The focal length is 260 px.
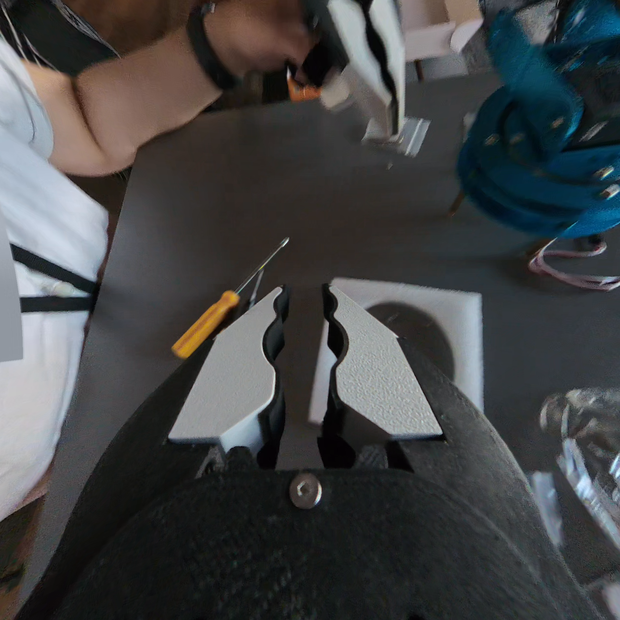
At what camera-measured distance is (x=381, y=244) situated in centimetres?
24.3

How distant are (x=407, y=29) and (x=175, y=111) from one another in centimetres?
110.1

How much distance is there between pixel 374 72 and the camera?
21.2 cm

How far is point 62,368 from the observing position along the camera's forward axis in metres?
0.228

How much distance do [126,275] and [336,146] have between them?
264 mm

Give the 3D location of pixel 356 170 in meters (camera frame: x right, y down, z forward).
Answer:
(0.049, -0.147, 0.275)

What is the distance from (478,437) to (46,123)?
461mm

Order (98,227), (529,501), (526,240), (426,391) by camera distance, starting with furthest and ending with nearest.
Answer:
(98,227) > (526,240) > (426,391) > (529,501)

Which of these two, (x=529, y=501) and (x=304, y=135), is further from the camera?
(x=304, y=135)

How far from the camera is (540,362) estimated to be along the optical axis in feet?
0.636

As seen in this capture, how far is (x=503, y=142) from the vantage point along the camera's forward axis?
0.569 ft

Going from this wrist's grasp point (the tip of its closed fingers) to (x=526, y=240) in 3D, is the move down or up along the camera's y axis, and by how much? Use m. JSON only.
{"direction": "up", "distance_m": 0.047}

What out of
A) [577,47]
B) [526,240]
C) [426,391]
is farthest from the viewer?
[526,240]

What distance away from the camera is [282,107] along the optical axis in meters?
0.322

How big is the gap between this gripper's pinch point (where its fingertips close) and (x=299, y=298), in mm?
84

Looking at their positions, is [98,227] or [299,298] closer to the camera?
[299,298]

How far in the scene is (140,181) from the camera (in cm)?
31.2

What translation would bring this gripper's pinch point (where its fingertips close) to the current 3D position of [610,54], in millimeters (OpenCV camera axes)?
(188, -145, 8)

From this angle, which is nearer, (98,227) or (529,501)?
(529,501)

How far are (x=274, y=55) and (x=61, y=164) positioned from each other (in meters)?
0.282

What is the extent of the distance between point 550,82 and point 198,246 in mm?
289

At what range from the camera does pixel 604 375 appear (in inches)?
7.31

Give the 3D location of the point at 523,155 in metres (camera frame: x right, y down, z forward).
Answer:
(0.137, -0.098, 0.166)

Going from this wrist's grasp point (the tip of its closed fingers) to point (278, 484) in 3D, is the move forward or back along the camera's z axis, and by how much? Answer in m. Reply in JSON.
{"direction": "back", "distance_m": 0.102}

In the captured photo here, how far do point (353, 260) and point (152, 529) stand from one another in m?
0.224

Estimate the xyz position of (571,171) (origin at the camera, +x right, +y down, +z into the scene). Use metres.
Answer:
(0.158, -0.084, 0.158)

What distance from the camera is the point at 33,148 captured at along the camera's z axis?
11.09 inches
